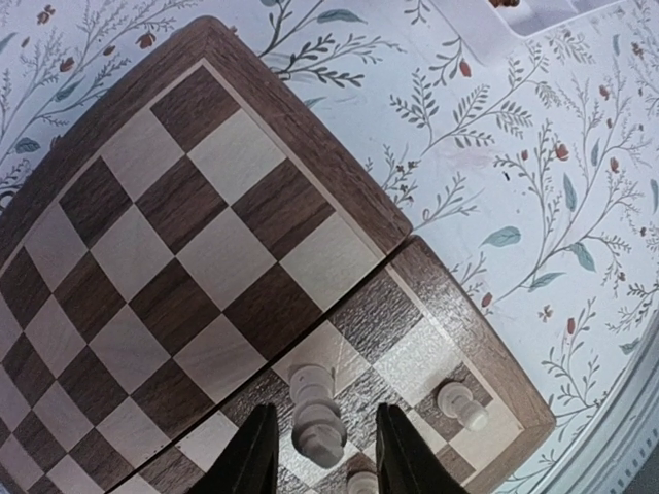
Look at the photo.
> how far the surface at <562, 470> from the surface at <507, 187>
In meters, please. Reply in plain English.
Looks like 0.208 m.
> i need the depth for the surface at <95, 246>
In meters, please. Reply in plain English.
Depth: 0.130 m.
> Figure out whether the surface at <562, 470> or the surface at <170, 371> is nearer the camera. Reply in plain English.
The surface at <170, 371> is the nearer one.
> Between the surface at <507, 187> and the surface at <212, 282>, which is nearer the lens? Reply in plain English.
The surface at <212, 282>, by the look of it.
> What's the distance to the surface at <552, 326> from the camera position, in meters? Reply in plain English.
About 0.176 m from the camera.
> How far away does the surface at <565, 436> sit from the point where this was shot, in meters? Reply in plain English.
Its depth is about 0.177 m.
